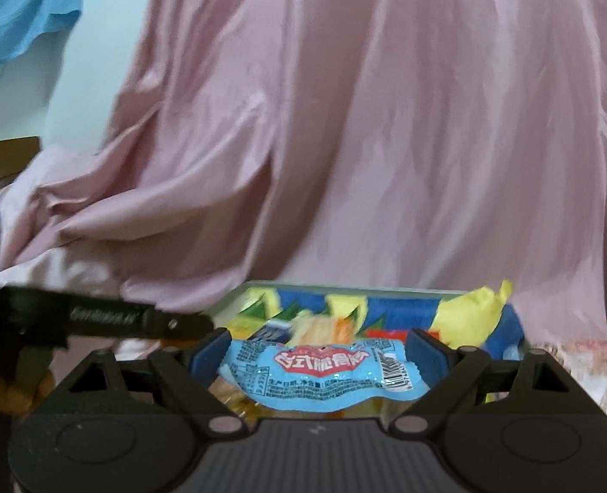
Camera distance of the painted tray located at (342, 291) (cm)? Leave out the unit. 42.2
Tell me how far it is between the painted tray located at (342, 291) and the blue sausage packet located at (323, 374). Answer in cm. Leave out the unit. 30.9
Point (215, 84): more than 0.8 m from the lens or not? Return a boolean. false
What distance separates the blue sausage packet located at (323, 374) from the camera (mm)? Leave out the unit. 116
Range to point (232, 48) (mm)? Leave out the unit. 460
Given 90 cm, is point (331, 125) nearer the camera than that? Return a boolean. true
